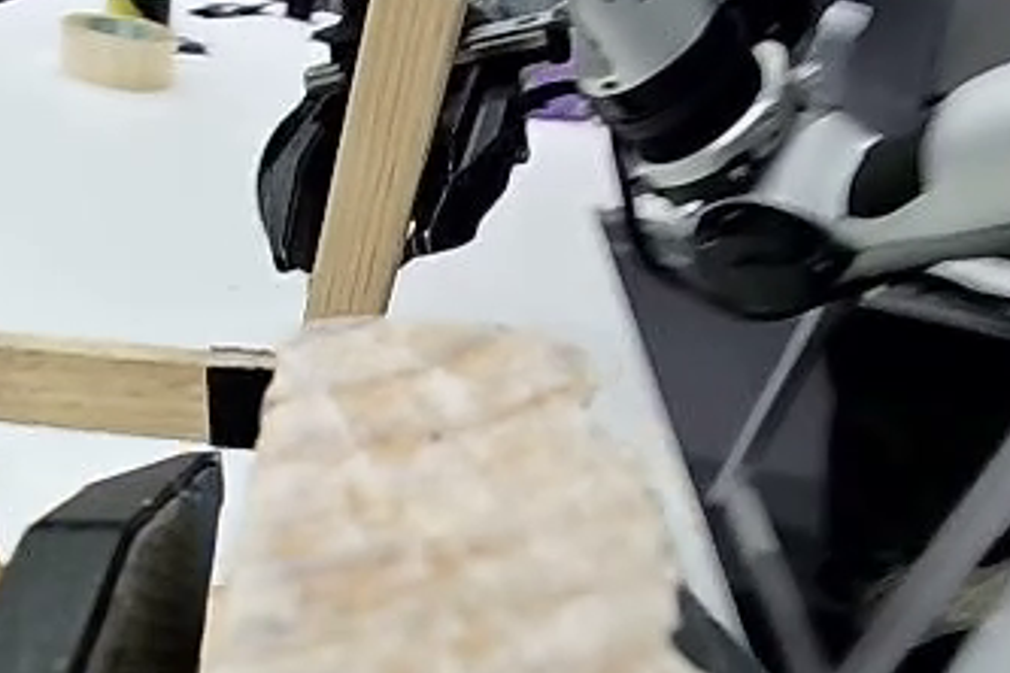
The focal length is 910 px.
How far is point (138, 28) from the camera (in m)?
0.951
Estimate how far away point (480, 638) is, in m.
0.060
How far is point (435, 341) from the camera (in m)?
0.084
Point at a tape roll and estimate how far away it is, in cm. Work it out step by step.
Location: (125, 56)
Edges: (61, 45), (175, 60)
Size in pixels = sqrt((175 - 61)**2 + (60 - 45)**2) = 115 px
Real size ~ 11.2 cm
Depth = focal length * real size / size in pixels = 910 * 11.2 / 115 = 88.6 cm
